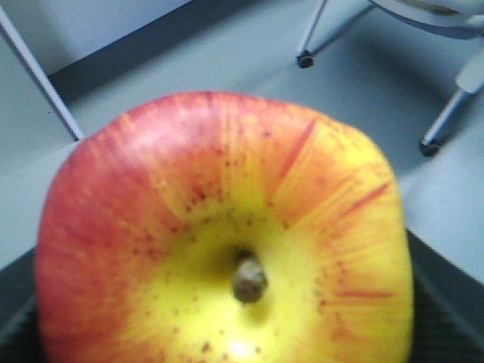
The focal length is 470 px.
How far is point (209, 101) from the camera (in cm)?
9.0
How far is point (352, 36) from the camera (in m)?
1.670
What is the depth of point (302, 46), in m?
1.558
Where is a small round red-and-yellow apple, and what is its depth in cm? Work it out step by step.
Location: (224, 225)
Edge pixels: (40, 227), (403, 227)
Span in pixels = 403 − 40 = 363 px
True span ≈ 6.6 cm
Depth = focal length × true span ÷ span in pixels = 470 × 6.6 ÷ 363 = 8.5 cm
